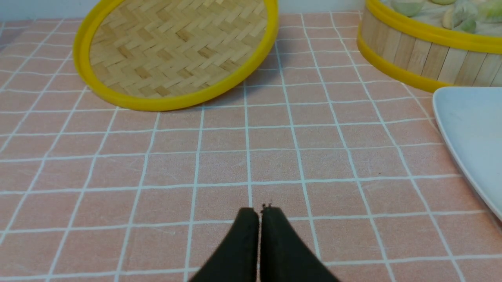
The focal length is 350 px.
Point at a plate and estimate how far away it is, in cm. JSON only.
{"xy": [470, 133], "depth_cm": 35.1}
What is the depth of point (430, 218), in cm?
28.4
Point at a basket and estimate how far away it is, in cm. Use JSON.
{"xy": [423, 54], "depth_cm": 39.8}
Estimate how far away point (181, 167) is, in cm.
32.5
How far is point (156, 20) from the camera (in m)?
0.476
